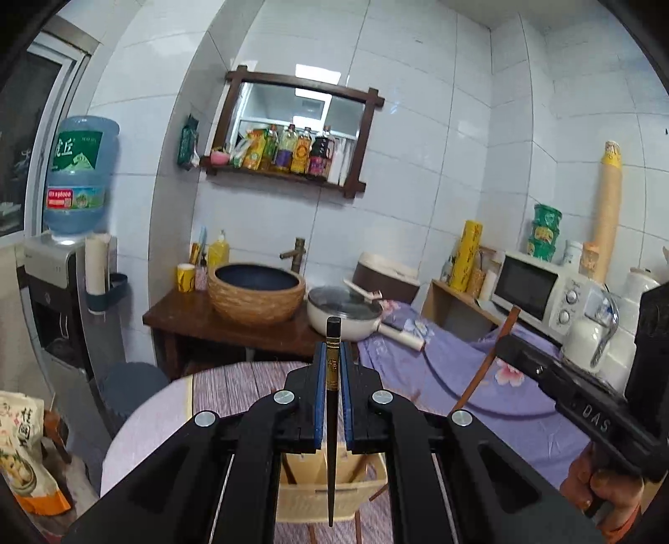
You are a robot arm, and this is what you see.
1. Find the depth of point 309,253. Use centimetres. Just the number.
123
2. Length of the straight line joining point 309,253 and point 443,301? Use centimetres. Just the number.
79
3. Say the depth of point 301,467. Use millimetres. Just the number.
293
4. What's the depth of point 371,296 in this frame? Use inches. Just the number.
37
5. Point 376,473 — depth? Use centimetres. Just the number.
28
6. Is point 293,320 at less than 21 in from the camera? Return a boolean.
False
